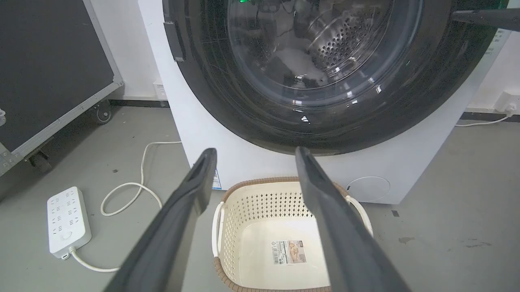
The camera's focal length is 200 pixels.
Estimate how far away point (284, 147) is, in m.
0.435
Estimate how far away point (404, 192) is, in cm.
52.9
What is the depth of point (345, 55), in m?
0.377
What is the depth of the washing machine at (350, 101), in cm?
40.3
